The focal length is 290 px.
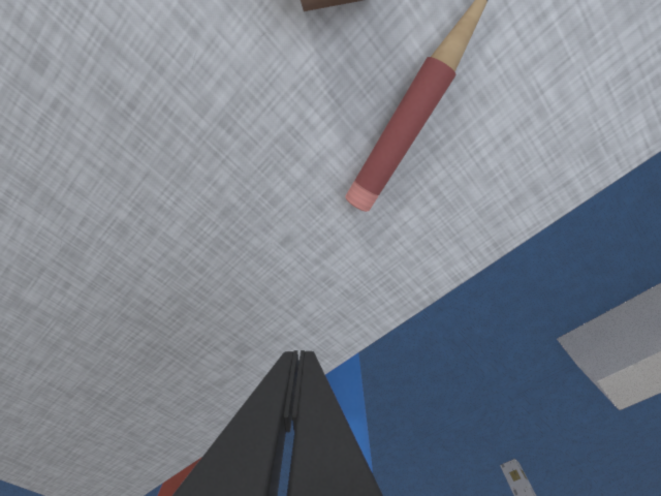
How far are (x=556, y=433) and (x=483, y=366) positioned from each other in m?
0.87

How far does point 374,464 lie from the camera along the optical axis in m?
2.02

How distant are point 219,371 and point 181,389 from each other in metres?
0.05

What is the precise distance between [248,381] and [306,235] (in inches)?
6.27

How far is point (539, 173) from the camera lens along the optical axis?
0.601 feet

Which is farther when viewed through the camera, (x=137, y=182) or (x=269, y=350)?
(x=269, y=350)

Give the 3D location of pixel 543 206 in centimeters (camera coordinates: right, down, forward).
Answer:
(14.1, -2.8, 19.3)

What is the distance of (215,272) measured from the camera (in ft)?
0.70

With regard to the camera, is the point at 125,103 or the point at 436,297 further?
the point at 436,297

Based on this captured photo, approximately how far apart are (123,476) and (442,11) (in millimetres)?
524

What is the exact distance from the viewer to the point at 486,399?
1717 mm

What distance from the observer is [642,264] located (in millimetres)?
1302

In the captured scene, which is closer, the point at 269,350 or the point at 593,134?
the point at 593,134

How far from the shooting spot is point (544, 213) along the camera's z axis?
195mm

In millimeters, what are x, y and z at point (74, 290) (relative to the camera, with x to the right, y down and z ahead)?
(-194, 32, 221)

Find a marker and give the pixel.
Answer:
[413,111]

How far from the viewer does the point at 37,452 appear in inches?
12.49

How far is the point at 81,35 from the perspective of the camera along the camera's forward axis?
15.0 centimetres
